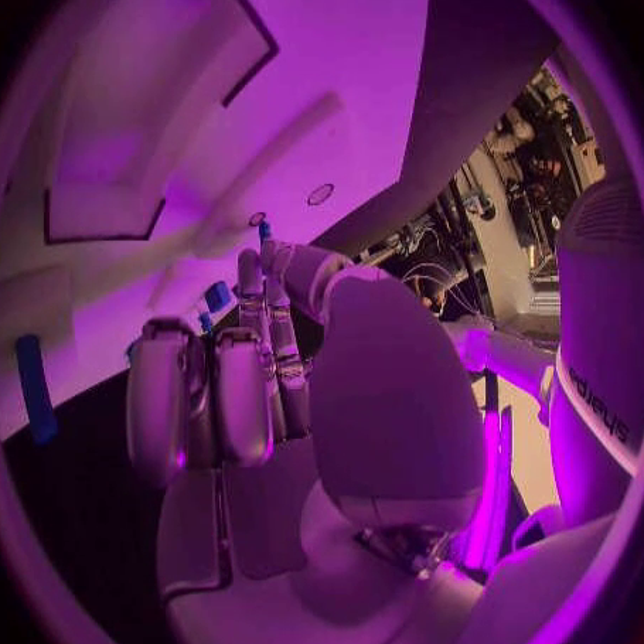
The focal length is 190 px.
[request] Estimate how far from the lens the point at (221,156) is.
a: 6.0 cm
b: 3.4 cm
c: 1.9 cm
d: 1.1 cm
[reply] a: 6.0 cm
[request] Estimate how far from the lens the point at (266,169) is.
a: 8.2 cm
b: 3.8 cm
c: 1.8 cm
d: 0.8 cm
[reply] a: 8.2 cm
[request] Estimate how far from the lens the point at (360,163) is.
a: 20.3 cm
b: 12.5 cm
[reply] b: 12.5 cm
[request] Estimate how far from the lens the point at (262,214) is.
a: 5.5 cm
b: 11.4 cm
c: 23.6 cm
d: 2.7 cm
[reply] b: 11.4 cm
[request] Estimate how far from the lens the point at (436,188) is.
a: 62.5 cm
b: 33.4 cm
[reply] b: 33.4 cm
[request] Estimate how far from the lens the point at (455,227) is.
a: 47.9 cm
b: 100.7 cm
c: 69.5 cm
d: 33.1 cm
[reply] a: 47.9 cm
